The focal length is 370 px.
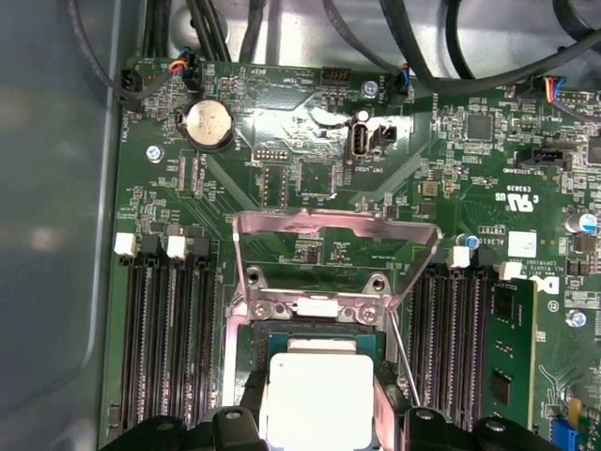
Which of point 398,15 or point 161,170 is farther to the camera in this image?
point 161,170

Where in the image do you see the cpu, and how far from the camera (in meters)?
(315, 395), 0.136 meters

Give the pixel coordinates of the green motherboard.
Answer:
[310,169]

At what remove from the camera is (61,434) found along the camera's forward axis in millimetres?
140

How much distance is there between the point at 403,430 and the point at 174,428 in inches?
2.42

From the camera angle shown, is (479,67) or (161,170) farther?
(479,67)

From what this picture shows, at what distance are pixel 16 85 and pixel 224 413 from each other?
0.11 m

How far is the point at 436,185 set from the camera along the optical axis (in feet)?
0.55

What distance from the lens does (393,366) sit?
0.17 meters

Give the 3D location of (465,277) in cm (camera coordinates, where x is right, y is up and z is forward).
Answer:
(7.3, -2.1, 16.2)

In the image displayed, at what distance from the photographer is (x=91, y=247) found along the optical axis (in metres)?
0.15

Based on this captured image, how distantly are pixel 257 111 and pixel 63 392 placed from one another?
0.14m

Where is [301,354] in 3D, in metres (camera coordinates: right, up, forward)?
(0.001, -0.048, 0.144)

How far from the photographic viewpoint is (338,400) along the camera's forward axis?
135mm

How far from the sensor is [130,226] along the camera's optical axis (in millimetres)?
165

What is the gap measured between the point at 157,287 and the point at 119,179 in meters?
0.05

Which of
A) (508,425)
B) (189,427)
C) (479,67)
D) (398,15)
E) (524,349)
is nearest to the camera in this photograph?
(508,425)

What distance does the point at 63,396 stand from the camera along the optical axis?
0.14m

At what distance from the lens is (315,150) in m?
0.17
